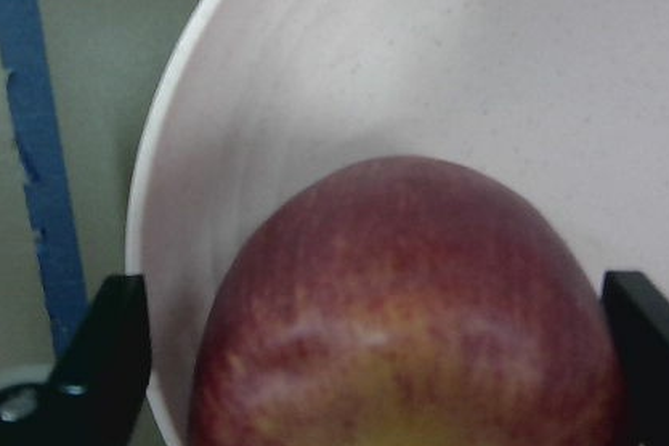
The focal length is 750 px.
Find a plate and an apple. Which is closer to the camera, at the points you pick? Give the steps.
Plate: pixel (517, 20), depth ≈ 15.7 cm
Apple: pixel (411, 340), depth ≈ 11.0 cm
Comparison: 11.0 < 15.7
Closer: apple
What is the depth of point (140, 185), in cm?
13.6
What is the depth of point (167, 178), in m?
0.14
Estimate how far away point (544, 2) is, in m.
0.16
